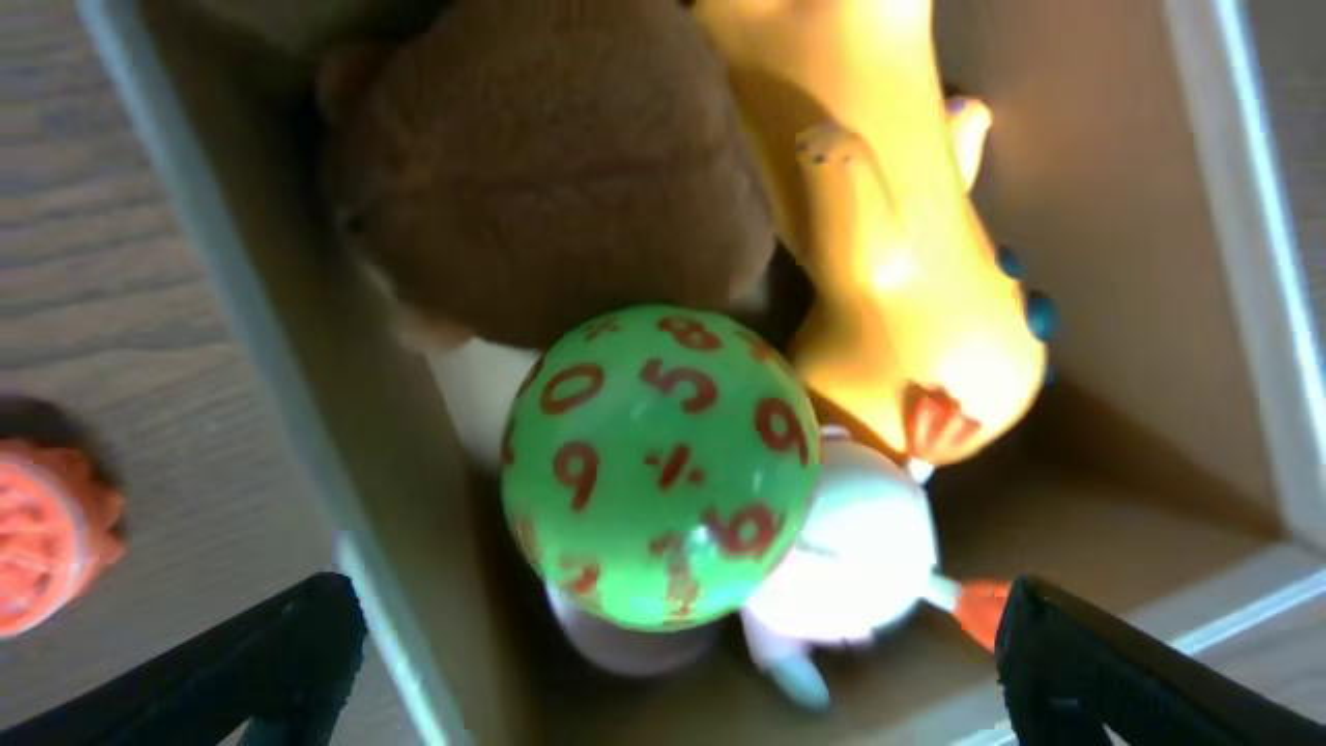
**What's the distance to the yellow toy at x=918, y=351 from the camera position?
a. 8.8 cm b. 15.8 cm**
b

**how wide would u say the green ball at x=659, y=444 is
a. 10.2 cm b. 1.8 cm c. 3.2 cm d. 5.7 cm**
d

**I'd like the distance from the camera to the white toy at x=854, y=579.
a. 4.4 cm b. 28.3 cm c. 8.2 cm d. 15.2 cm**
d

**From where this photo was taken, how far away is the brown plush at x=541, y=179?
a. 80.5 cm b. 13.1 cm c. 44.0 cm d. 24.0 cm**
b

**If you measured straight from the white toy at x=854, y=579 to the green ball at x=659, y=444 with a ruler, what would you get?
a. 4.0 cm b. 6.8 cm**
b

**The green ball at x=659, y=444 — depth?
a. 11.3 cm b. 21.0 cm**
a

